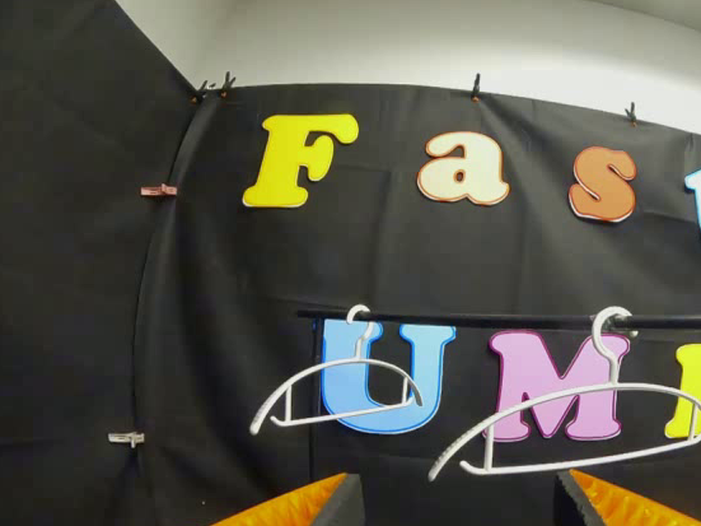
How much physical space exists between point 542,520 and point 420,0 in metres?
2.49

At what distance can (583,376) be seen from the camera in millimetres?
774

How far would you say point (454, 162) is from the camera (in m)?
1.01

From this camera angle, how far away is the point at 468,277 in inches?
36.31

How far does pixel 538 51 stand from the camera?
4.882ft

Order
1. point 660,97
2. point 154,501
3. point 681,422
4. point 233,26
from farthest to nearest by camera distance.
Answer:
point 233,26 → point 660,97 → point 154,501 → point 681,422

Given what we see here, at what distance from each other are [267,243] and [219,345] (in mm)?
316

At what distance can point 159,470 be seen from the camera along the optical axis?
2.914ft

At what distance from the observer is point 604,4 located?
4.971ft

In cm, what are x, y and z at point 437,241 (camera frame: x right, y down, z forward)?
(20.7, -6.0, 96.1)

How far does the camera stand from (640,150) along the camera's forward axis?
2.925ft

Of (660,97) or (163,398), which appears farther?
(660,97)

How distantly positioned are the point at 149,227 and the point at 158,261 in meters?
0.12

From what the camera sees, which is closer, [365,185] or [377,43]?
[365,185]

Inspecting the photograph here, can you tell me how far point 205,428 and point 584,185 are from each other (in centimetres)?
122.5

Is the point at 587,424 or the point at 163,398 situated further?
the point at 163,398

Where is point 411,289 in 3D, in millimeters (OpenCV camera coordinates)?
(143, 71, 947)

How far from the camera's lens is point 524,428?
763 mm

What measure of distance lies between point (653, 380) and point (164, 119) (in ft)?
5.15

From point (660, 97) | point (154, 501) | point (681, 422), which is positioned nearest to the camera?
point (681, 422)

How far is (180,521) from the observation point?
849 millimetres

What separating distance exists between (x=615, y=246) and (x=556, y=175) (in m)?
0.26

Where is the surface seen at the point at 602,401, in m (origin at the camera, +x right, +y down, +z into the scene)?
(0.557, 0.362, 0.741)
